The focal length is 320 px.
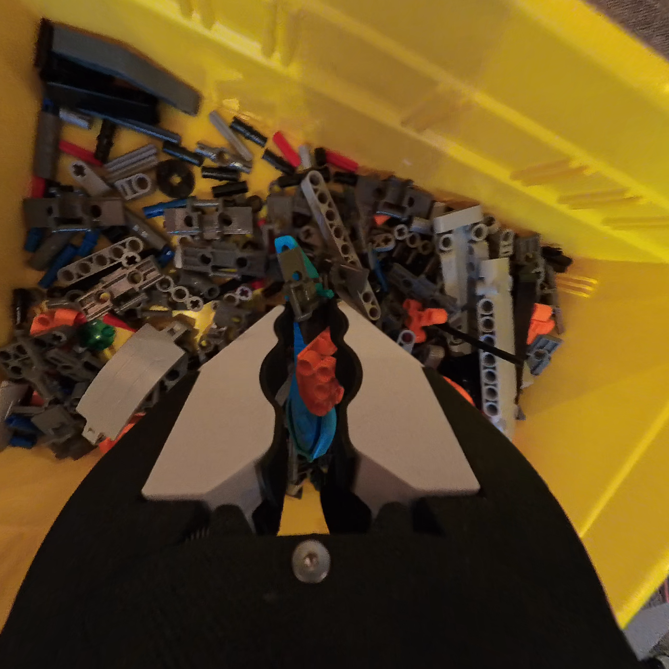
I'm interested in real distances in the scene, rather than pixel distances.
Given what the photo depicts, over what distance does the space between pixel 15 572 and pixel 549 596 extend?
173mm

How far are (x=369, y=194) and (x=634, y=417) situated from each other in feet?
0.499

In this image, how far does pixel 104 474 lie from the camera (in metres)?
0.064

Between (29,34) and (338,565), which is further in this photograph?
(29,34)

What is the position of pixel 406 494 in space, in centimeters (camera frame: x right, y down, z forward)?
(1.4, 3.1, 6.5)

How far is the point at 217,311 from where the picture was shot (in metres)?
0.155

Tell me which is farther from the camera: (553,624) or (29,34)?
(29,34)

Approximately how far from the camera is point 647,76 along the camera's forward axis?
7.0 cm

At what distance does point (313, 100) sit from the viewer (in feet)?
0.363

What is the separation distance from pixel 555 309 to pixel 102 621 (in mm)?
205

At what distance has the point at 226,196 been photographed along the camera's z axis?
0.481 feet

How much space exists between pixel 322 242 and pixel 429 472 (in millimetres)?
114

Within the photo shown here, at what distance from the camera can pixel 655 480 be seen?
0.138 metres

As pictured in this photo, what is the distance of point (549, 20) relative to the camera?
0.063 metres

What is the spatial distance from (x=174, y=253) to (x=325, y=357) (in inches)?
3.44

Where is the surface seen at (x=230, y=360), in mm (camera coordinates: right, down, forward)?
(-32, 8, 98)

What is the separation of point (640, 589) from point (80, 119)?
289 mm

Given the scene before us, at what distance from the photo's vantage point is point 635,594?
13.6 centimetres

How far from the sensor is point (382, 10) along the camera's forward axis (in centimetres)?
7.0

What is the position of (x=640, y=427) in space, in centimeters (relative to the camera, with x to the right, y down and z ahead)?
(12.9, 3.9, 14.6)
